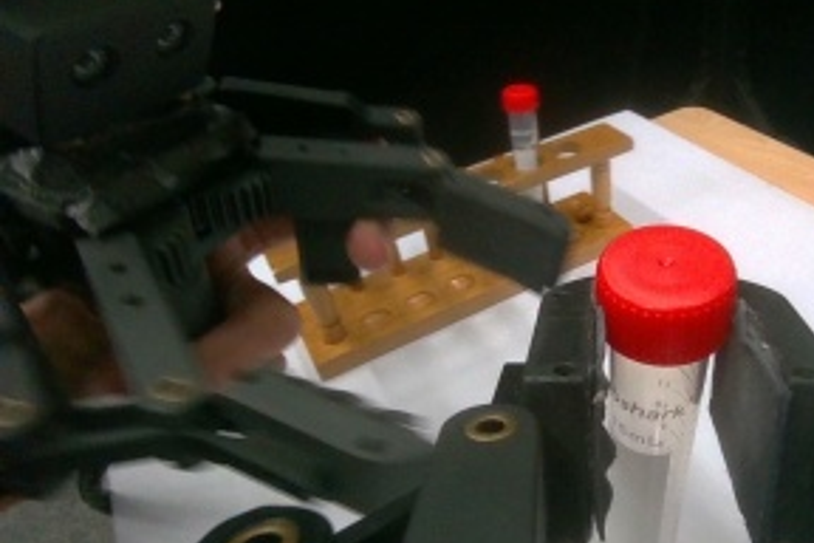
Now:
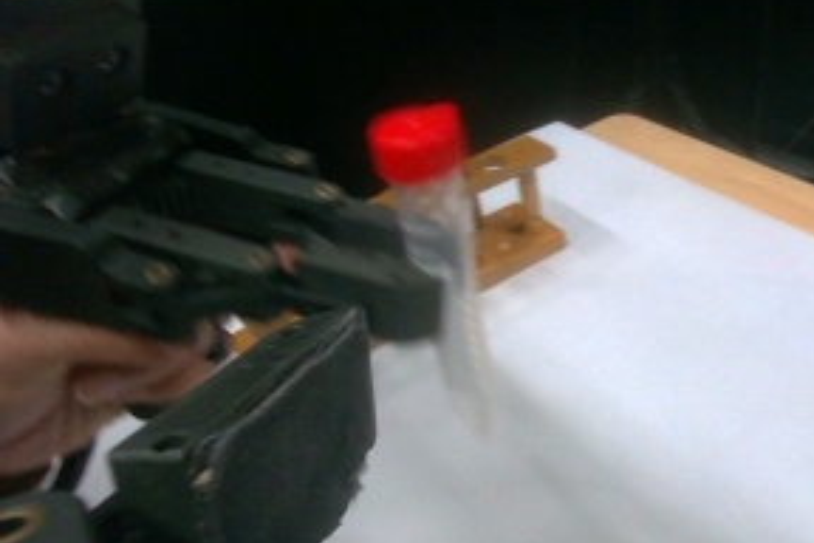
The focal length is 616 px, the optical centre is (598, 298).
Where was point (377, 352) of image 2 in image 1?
[436, 336]
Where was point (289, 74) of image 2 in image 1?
[358, 47]
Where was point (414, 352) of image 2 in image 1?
[477, 337]
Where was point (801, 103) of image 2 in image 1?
out of view
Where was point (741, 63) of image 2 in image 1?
[813, 61]
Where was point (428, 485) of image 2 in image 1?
hidden
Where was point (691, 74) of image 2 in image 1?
[758, 70]
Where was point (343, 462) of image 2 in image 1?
on the gripper
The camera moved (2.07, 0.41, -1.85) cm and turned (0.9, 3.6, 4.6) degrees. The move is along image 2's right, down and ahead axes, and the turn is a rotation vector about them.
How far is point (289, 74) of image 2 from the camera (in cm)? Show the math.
Same point in image 1: (358, 47)
Lens distortion: small
Without the rotation = (358, 47) rotated by (-0.9, -3.6, -4.6) degrees = (294, 73)
Disparity in x = 294 - 289 = 5 px, too small to triangulate
Estimated depth ≈ 107.0 cm
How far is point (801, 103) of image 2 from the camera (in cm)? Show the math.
Same point in image 1: out of view, so can't triangulate
Estimated depth ≈ 156.1 cm
